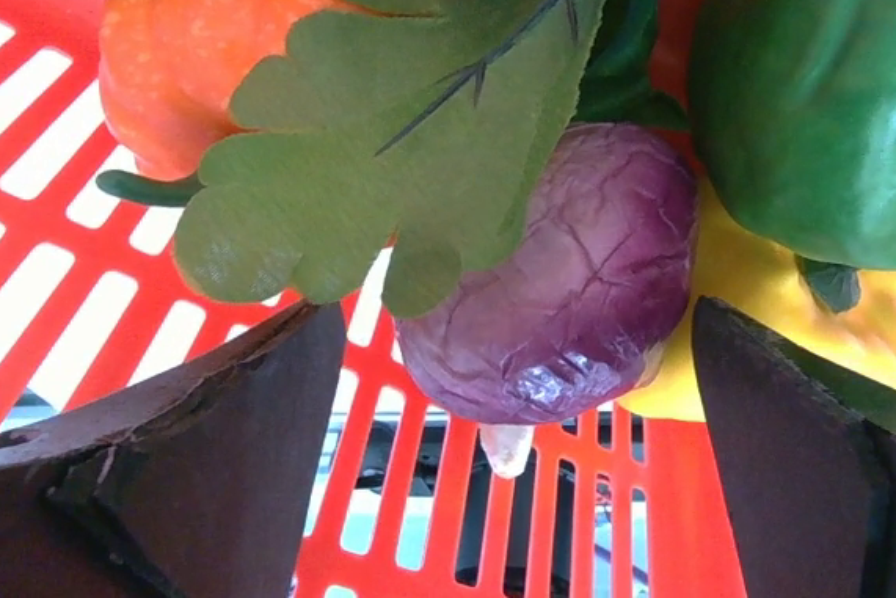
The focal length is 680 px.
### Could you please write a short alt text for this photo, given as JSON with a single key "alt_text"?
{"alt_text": "A close-up view of colourful vegetable-like items in a red slotted basket, with dark gripper jaws in the foreground."}

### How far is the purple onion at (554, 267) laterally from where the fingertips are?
9 millimeters to the right

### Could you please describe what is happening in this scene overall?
Two dark gripper jaws reach into a red slotted plastic basket holding what look like artificial vegetables. A round purple item sits between the jaws, partly covered by a lobed green leaf. Orange, yellow and green items surround it.

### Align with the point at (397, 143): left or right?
left

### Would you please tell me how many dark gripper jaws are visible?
There are two dark gripper jaws visible.

